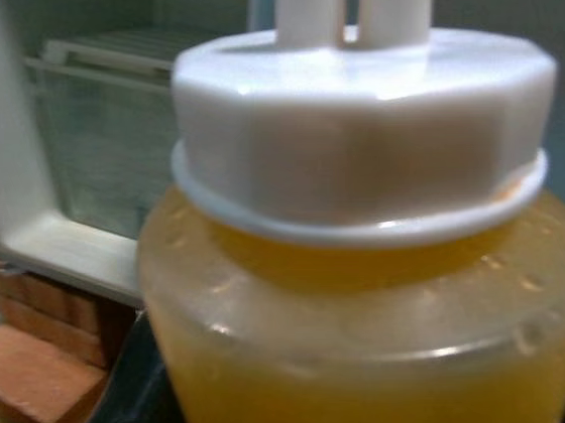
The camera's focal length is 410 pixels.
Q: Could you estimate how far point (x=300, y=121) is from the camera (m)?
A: 0.114
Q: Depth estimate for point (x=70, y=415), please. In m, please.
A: 0.517
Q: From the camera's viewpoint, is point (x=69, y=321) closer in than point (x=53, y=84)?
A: no
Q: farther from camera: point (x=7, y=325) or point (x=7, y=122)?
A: point (x=7, y=325)
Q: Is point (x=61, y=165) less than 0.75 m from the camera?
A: yes
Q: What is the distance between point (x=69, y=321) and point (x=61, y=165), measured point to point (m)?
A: 0.208
